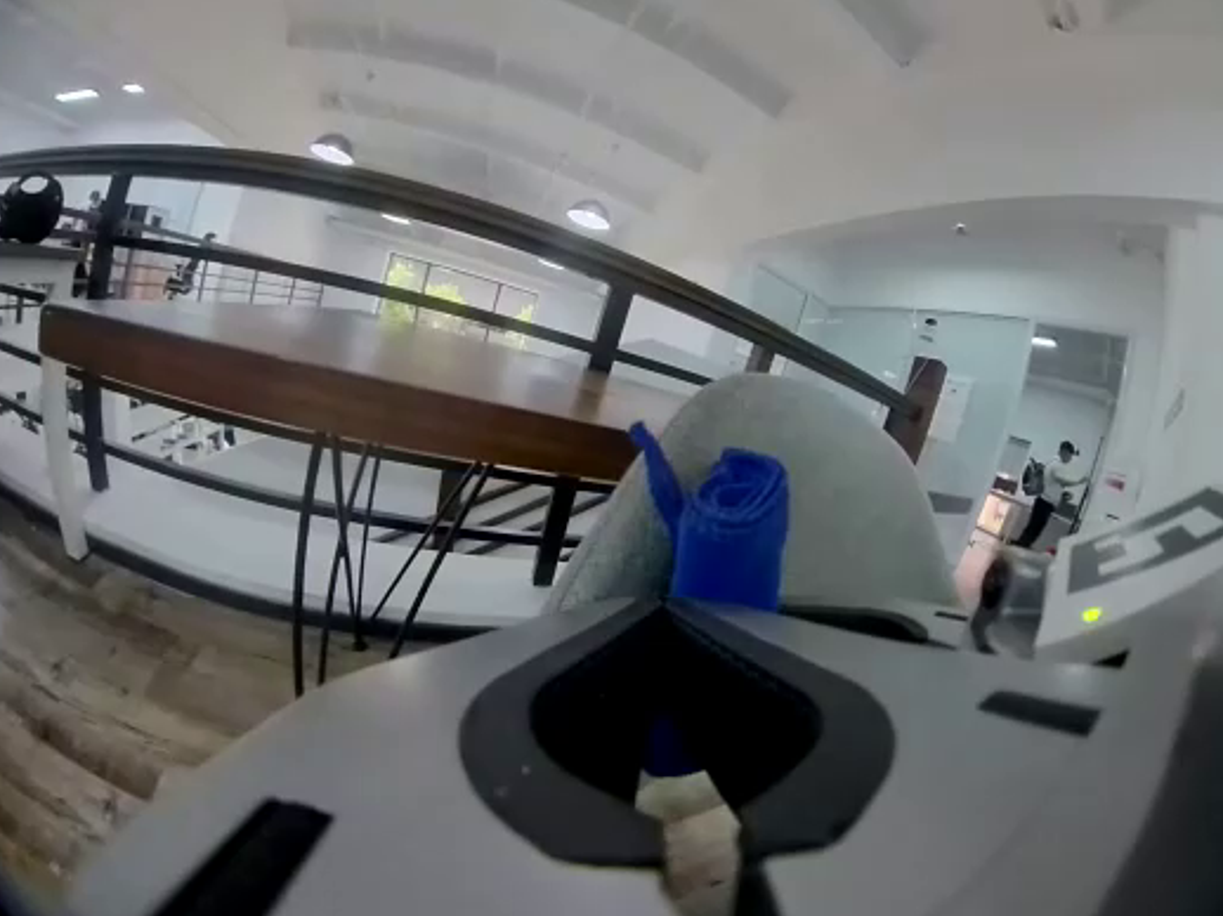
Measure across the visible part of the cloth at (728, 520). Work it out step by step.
Actual size ≈ 5.1 cm
Opposite edges: (656, 511), (787, 528)
Size in pixels = sqrt((787 - 656)^2 + (528 - 511)^2) = 132 px
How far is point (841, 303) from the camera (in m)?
4.17
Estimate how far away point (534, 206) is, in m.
5.63
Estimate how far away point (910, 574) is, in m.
0.24
